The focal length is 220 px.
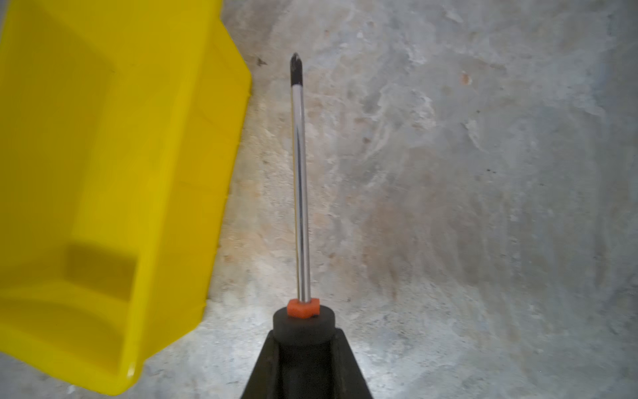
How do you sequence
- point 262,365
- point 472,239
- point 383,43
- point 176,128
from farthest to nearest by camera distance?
point 383,43, point 472,239, point 176,128, point 262,365

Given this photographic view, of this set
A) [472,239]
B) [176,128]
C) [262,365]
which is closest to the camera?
[262,365]

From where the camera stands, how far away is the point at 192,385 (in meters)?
0.198

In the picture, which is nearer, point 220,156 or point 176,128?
point 176,128

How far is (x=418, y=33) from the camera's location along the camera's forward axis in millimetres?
188

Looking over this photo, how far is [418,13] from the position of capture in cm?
19.0

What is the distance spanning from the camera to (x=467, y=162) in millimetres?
172

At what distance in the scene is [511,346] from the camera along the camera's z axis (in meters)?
0.157

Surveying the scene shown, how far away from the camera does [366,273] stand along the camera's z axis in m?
0.179

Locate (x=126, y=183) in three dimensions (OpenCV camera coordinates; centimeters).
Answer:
(-17.7, -2.6, 21.7)

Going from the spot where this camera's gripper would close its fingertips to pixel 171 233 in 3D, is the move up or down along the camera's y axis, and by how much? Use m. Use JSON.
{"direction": "up", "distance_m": 0.038}

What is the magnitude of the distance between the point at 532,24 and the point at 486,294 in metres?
0.195

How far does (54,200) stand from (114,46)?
14.4 centimetres

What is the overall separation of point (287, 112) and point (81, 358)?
0.724 feet

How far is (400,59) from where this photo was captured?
18.9 centimetres

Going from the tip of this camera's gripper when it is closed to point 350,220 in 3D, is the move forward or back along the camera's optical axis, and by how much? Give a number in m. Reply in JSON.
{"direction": "forward", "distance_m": 0.091}

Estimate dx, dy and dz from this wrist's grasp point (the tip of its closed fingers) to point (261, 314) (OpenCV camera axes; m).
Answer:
(-0.040, 0.032, 0.098)

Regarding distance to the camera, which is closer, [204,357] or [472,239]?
[472,239]

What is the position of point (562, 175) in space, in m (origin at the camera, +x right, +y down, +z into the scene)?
(0.181, -0.024, 0.160)

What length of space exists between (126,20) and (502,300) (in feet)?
1.182

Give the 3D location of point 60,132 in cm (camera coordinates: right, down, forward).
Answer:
(-22.0, -6.6, 19.9)

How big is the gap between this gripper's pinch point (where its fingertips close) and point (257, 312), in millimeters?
112

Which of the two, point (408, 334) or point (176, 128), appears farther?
point (408, 334)

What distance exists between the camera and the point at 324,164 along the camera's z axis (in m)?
0.194

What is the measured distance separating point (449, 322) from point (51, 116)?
359 mm

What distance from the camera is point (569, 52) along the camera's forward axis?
16.6cm

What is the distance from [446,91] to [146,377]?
351mm
